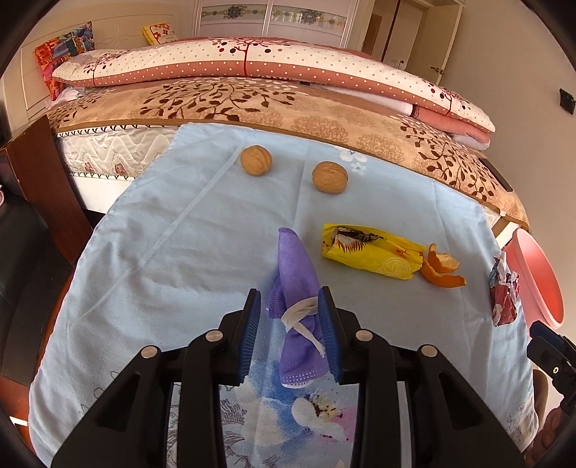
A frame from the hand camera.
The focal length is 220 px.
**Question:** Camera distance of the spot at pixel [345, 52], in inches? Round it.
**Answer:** 18 in.

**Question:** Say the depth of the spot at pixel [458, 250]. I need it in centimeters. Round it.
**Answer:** 23 cm.

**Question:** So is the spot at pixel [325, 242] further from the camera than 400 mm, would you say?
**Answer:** No.

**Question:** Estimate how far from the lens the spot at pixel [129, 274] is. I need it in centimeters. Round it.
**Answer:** 14 cm.

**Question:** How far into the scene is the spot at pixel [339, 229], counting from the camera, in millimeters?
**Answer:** 176 mm.

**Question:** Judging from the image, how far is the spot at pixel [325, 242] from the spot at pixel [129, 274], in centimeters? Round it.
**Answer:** 16 cm.

